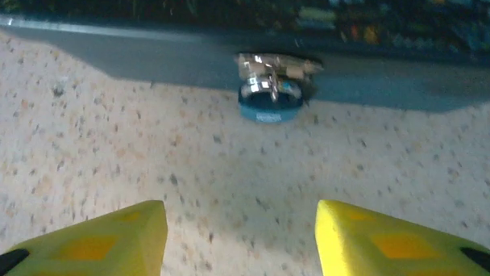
the box at [179, 56] L/R of the jaws: left
gripper approach distance the box at [179, 56]: 20 mm
the box at [179, 56] height off gripper centerline, wrist view: 43 mm up
